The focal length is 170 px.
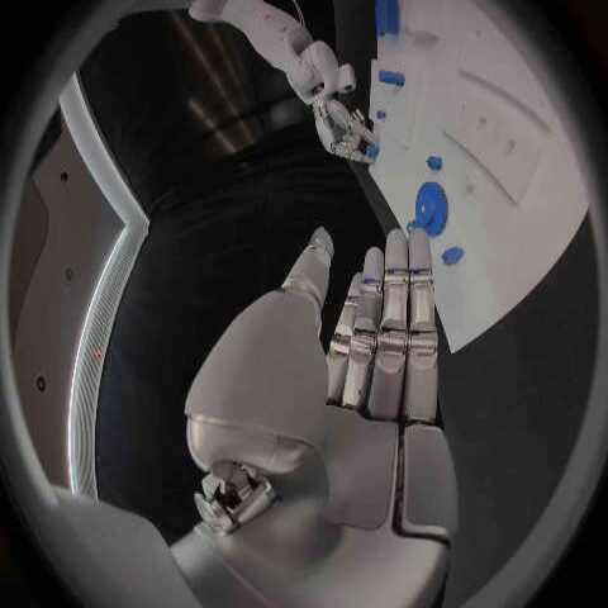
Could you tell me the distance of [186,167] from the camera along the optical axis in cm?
111.0

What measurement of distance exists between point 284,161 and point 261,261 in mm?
1009

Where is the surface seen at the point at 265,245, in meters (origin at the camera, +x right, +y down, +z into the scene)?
(-0.228, -0.257, 0.898)

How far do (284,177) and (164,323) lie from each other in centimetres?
116.9

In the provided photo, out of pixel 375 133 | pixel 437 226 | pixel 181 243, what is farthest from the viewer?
pixel 181 243

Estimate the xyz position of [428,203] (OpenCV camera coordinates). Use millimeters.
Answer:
(160, -106, 178)

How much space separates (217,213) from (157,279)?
573 millimetres

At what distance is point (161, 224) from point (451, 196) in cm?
186.0

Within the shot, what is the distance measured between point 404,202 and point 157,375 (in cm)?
107.9

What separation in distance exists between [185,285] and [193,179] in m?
0.982

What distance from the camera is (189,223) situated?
3.624 feet

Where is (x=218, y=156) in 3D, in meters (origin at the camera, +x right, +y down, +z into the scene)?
(-0.776, -1.033, 1.171)

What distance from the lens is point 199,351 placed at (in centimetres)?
68.2

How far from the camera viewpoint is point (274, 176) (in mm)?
1235

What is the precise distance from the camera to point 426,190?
7.07 inches

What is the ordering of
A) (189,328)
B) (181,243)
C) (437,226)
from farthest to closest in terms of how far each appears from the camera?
(181,243), (189,328), (437,226)

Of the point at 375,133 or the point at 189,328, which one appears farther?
the point at 189,328

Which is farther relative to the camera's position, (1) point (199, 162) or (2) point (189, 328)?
(1) point (199, 162)

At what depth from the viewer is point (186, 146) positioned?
974mm

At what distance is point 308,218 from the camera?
3.070 ft

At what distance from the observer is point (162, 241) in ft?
3.450

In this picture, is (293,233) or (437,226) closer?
(437,226)

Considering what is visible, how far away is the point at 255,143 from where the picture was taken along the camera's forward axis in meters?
1.184
